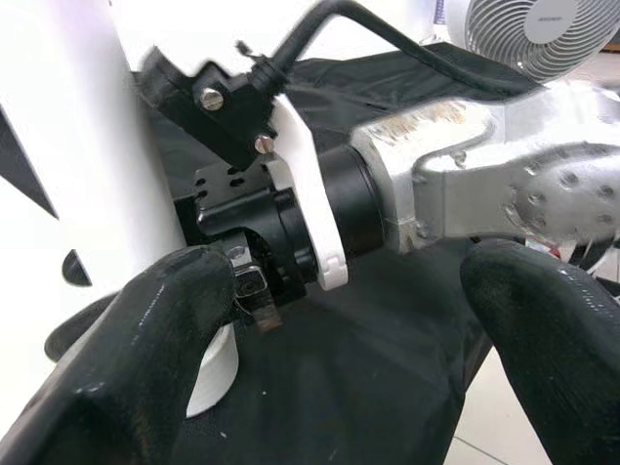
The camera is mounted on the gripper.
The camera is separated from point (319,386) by 21.8 centimeters.
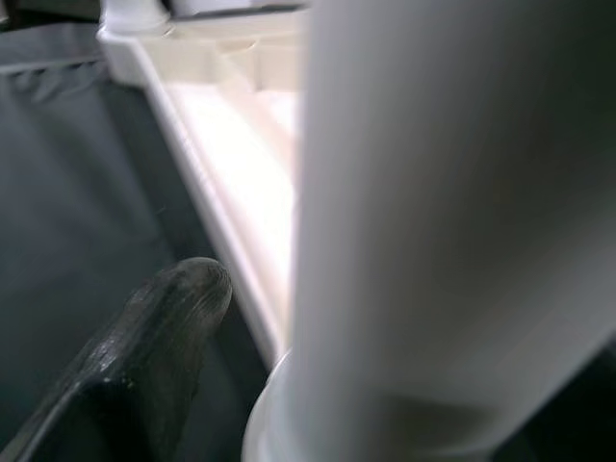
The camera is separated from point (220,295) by 9.4 centimeters.
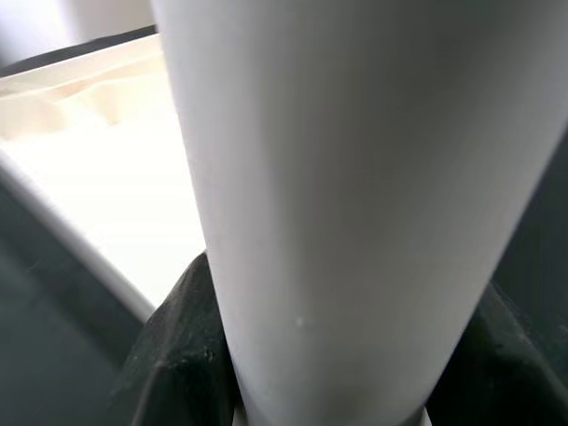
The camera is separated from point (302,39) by 3.8 centimeters.
